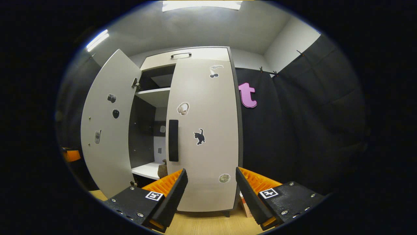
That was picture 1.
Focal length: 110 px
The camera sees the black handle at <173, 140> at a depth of twenty-nine centimetres.
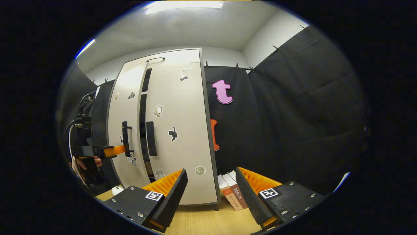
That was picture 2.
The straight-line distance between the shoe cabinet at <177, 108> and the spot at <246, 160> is eighty centimetres.
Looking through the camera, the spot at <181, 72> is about forty-three centimetres away.
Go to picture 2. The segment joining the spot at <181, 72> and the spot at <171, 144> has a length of thirty-six centimetres.
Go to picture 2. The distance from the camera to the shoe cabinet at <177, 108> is thirty-nine centimetres.
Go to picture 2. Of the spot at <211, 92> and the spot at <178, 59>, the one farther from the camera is the spot at <211, 92>.
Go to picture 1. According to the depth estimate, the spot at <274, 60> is one hundred twenty-eight centimetres from the camera.
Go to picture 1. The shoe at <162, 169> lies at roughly thirty-six centimetres from the camera.
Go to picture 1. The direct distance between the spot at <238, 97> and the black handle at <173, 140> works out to twenty-eight centimetres.
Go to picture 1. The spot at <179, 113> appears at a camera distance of thirty-five centimetres.
